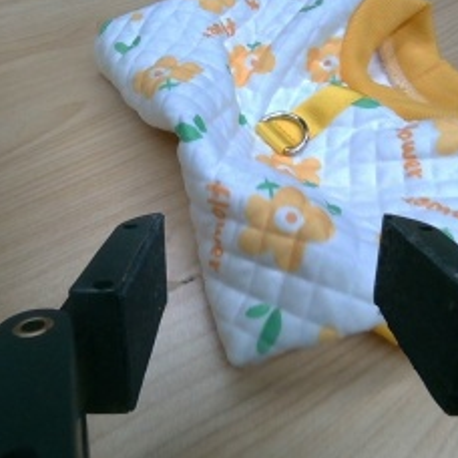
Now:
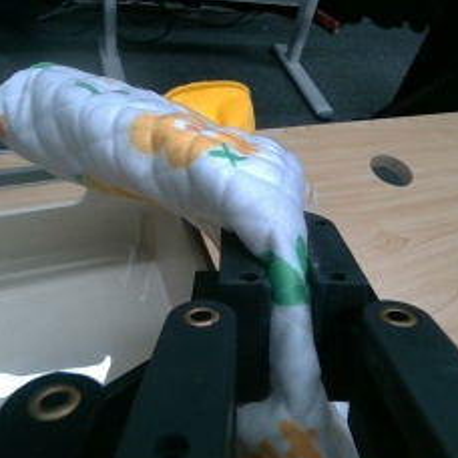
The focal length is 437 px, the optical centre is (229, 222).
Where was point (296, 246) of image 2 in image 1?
moved
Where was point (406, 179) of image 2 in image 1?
out of view
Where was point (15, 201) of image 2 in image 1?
out of view
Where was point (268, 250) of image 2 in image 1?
moved
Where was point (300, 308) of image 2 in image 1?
moved
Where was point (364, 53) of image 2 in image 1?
out of view
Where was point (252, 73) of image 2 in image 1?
out of view
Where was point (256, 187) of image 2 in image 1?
moved
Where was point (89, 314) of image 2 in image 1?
out of view
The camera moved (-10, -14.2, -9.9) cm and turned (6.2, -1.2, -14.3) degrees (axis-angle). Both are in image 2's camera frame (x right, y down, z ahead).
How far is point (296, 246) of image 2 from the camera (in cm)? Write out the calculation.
Match in image 1: it moved, so can't triangulate
Depth ≈ 8.7 cm
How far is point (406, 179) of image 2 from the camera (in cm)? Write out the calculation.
Match in image 1: out of view, so can't triangulate
Depth ≈ 47.4 cm
